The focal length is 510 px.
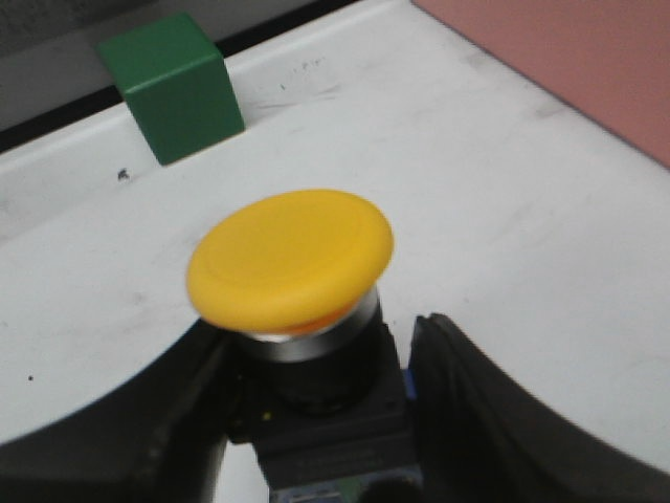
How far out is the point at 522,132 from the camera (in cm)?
25.8

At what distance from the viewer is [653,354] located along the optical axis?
182mm

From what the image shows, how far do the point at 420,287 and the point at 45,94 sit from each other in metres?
0.229

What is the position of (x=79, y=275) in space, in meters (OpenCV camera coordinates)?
(-0.114, 0.021, 0.230)

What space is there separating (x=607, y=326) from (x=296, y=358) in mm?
142

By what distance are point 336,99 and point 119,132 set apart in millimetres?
122

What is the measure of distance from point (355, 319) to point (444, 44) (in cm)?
25.3

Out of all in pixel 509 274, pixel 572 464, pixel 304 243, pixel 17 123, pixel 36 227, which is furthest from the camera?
pixel 17 123

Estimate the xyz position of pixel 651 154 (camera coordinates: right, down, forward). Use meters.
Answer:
(0.141, -0.033, 0.232)

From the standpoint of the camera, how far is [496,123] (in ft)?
0.867

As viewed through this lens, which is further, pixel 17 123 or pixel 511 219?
pixel 17 123

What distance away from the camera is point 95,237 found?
0.242m

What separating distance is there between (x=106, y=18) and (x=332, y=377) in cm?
24.8

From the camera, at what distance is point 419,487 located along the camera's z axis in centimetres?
11.0

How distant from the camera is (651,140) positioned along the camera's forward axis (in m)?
0.228

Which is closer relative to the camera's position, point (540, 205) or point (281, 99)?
point (540, 205)

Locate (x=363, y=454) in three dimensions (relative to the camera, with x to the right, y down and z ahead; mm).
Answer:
(6, 47, 109)

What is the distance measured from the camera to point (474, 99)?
278 millimetres

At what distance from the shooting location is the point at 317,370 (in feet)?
0.328

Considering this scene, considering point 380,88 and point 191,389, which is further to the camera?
point 380,88

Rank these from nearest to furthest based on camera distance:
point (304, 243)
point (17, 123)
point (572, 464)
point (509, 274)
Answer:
point (572, 464)
point (304, 243)
point (509, 274)
point (17, 123)

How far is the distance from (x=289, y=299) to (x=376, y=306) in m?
0.025

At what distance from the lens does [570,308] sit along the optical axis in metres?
0.197
